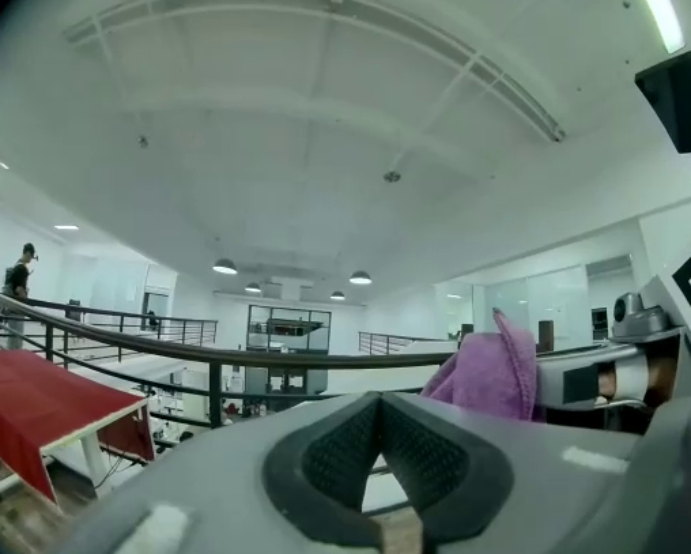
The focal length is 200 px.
> Estimate the distance between the camera and the spot at pixel (531, 238). In m, please. Answer in a sentence.
The spot at pixel (531, 238) appears at a camera distance of 1.83 meters.
> How far from the camera would you say the spot at pixel (407, 230) is, in m? Answer in a sentence.
In camera coordinates, the spot at pixel (407, 230) has a depth of 4.64 meters.
> What's the range from the camera to the spot at pixel (282, 208), in m? Answer in a sentence.
Looking through the camera, the spot at pixel (282, 208) is about 4.28 meters away.
> I want to know how far the spot at pixel (474, 252) is from the camera. In m, please. Answer in a sentence.
Along the camera's viewing axis, the spot at pixel (474, 252) is 2.76 meters out.
> Could you check which is nearer to the camera, the spot at pixel (523, 188) or the spot at pixel (200, 177)? Answer in a sentence.
Of the spot at pixel (523, 188) and the spot at pixel (200, 177), nearest the camera position is the spot at pixel (523, 188).
